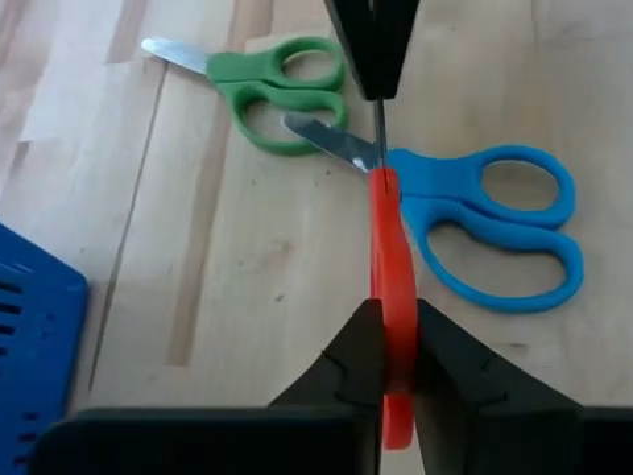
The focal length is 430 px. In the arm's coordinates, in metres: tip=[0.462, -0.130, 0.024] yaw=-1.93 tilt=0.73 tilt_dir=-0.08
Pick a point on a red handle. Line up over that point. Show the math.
Red handle: at (388, 317)
Spot straight below the gripper: (395, 315)
Gap right in the picture ≈ 0.001 m
Gap up in the picture ≈ -0.004 m
Picture right, in the arm's axes = (cos(yaw), sin(yaw)) = (cos(-1.93), sin(-1.93)) = (-0.352, -0.936)
Picture up, in the arm's axes = (-sin(yaw), cos(yaw)) = (0.936, -0.352)
Move = gap right × picture right + gap up × picture up = 0.001 × (-0.352, -0.936) + (-0.004) × (0.936, -0.352) = (-0.004, 0.000) m
Target = tip + move = (0.462, -0.130) + (-0.004, 0.000) = (0.458, -0.130) m
Distance to move = √((-0.004)² + 0.000²) = 0.004 m
Lined up before moving (within 0.02 m)? 0.004 < 0.02, so yes
